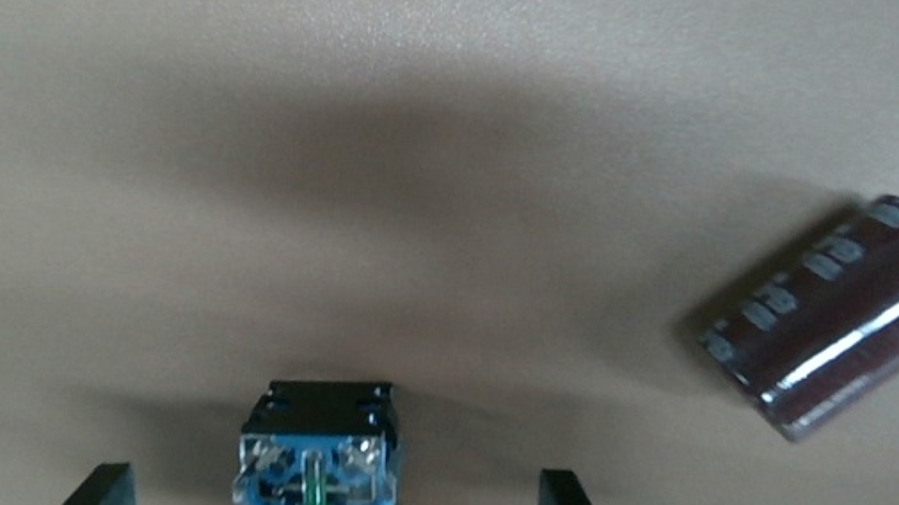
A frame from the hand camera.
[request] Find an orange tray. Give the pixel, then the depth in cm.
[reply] I don't see the orange tray anywhere in the frame.
[request] Find a dark maroon cylinder and give the pixel.
[reply] (832,320)
